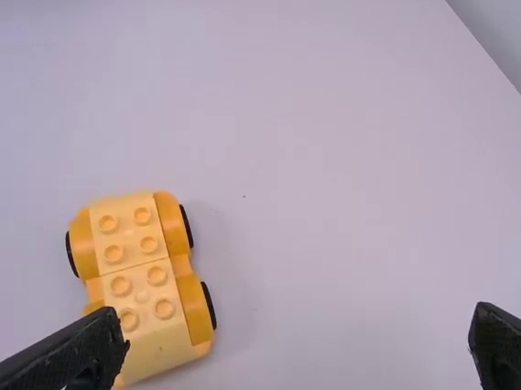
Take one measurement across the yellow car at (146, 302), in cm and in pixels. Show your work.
Actual span ≈ 9.0 cm
Edge pixels: (115, 197), (167, 371)
Apparent span = √((167 − 115)² + (371 − 197)²) = 182 px
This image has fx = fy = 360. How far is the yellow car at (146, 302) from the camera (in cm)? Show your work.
Depth = focal length × actual span ÷ apparent span = 360 × 9.0 ÷ 182 = 17.8 cm
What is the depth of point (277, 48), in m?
0.324
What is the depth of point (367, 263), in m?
0.243
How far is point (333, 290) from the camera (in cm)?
22.8
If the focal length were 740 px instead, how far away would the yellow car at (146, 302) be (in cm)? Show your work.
Depth = focal length × actual span ÷ apparent span = 740 × 9.0 ÷ 182 = 36.6 cm
